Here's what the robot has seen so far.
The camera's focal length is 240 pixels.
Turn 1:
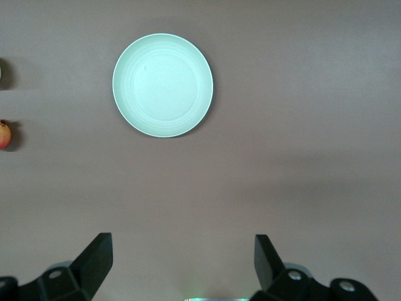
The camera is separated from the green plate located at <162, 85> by 22.1 inches.
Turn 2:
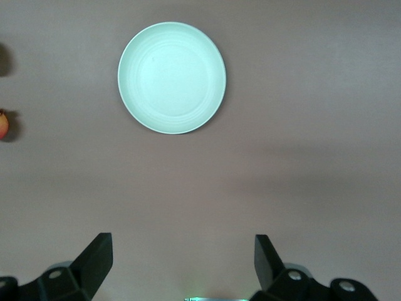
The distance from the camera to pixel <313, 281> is 4.1 inches.
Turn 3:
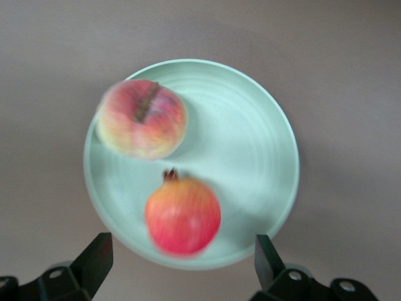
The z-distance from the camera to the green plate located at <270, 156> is 10.3 inches.
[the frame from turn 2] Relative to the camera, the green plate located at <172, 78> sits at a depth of 20.7 inches.
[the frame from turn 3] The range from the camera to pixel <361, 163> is 10.3 inches.
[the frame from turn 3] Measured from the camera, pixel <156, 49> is 10.2 inches away.
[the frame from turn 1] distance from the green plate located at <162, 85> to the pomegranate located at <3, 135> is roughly 15.3 inches
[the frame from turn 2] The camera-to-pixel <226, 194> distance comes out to 23.3 inches.
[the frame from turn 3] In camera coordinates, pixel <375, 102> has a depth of 9.8 inches.
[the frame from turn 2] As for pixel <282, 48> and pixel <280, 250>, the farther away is pixel <280, 250>.
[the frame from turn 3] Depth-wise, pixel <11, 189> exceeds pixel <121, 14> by 2.2 inches.
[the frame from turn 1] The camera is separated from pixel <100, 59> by 21.9 inches.
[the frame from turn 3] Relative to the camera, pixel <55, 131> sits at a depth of 11.4 inches.
